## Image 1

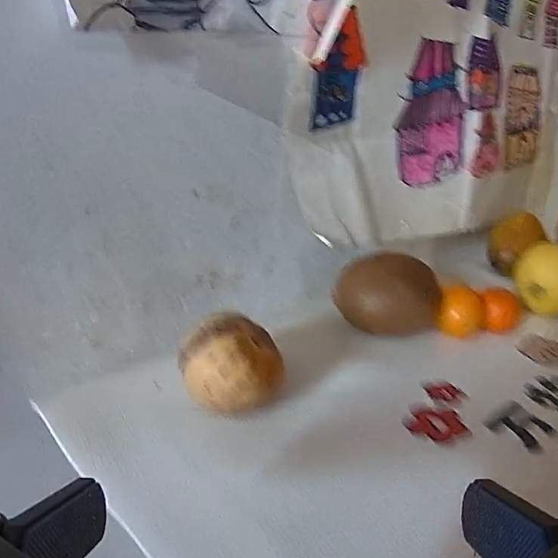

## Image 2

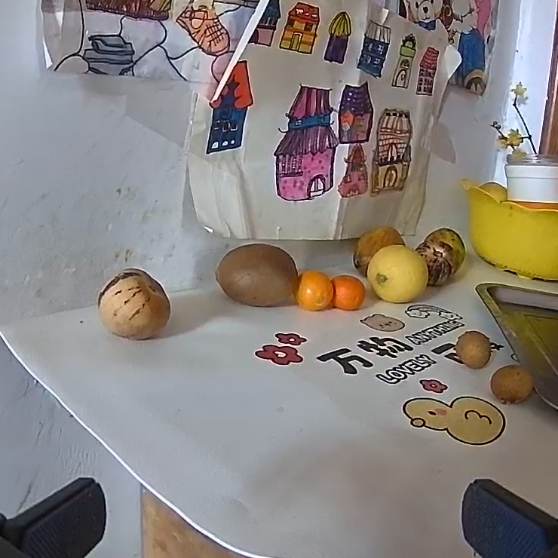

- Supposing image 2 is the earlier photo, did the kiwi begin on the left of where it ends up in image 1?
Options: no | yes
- yes
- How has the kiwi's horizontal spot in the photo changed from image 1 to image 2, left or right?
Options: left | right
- left
